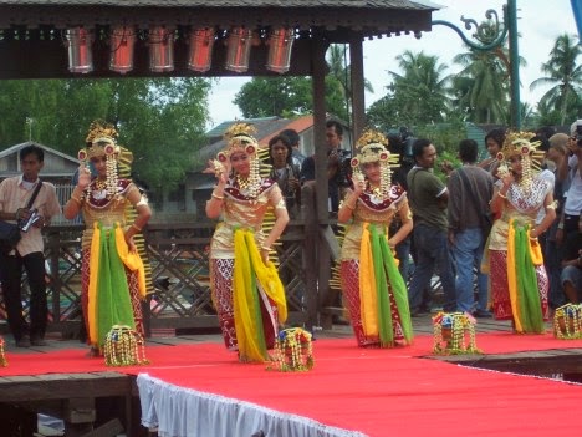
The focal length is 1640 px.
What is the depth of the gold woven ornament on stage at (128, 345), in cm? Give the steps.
Edges: (103, 347), (145, 347)
Real size ≈ 28.4 cm
Apparent size = 145 - 103 = 42 px
Distance = focal length × real size / apparent size = 1640 × 28.4 / 42 = 1109.0 cm
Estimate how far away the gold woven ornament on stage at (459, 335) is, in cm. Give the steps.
Edges: (433, 333), (475, 333)
Real size ≈ 28.8 cm
Apparent size = 475 - 433 = 42 px
Distance = focal length × real size / apparent size = 1640 × 28.8 / 42 = 1124.6 cm
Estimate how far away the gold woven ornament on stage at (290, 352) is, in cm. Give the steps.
Edges: (266, 365), (313, 365)
Real size ≈ 29.8 cm
Apparent size = 313 - 266 = 47 px
Distance = focal length × real size / apparent size = 1640 × 29.8 / 47 = 1039.8 cm
